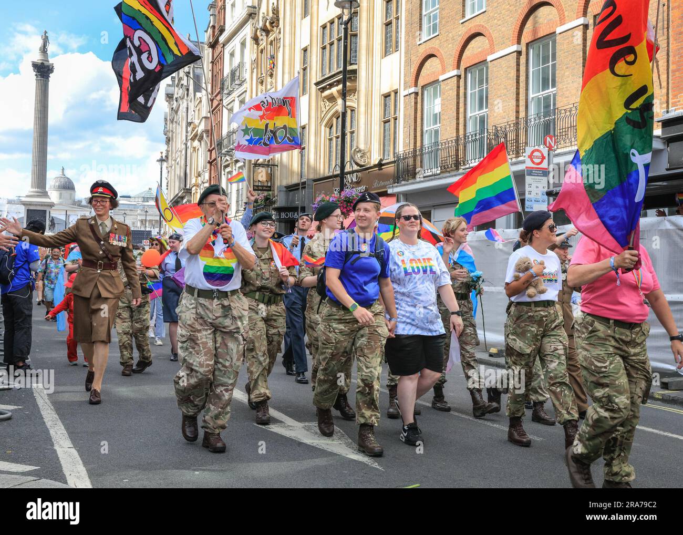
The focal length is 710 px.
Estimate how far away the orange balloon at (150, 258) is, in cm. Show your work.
Edge pixels: (140, 259), (161, 259)
True size: about 29.1 cm
Size in the image = 161 - 140 = 21 px
Depth = focal length * true size / size in the image = 710 * 29.1 / 21 = 983.9 cm
